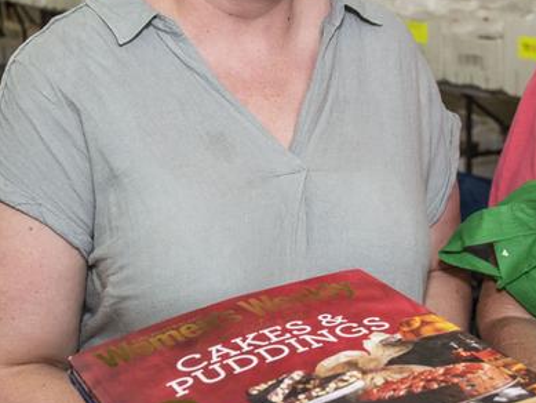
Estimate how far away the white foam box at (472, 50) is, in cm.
483.2
